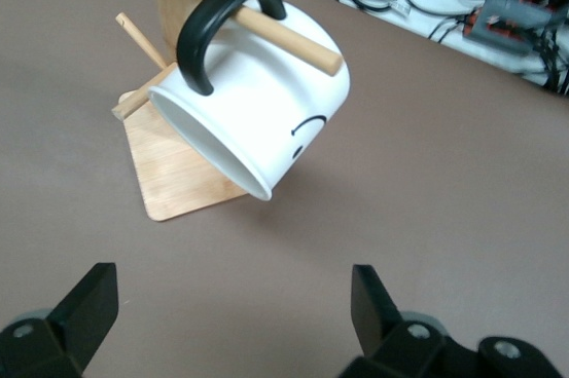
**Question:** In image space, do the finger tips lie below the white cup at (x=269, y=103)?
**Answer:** yes

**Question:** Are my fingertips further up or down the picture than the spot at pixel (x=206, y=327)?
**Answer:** up

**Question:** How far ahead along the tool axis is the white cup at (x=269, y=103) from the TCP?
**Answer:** 4.6cm

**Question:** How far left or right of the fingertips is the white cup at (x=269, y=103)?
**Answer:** 1.5cm right

